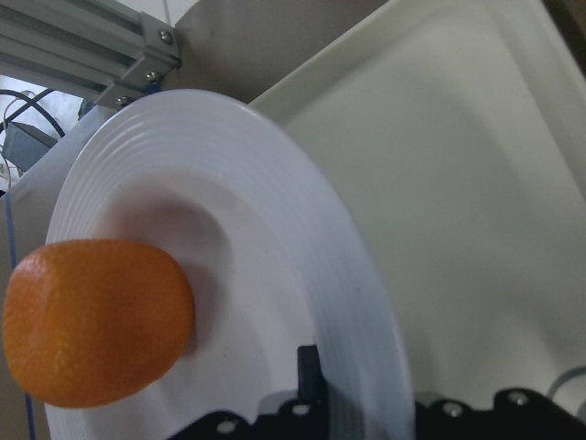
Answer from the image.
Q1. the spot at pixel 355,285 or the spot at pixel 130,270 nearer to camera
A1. The spot at pixel 355,285.

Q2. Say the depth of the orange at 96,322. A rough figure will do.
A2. 159 millimetres.

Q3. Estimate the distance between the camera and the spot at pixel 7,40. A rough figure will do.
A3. 201 millimetres.

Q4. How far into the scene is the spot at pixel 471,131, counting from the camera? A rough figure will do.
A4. 168 millimetres.

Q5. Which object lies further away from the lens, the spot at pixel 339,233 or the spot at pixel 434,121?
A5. The spot at pixel 434,121.

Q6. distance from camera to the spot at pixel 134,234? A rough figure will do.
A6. 196 millimetres.

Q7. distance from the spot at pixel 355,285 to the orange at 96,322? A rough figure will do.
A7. 102 millimetres.

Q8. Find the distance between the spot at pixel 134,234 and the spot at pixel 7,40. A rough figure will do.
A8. 112 millimetres.

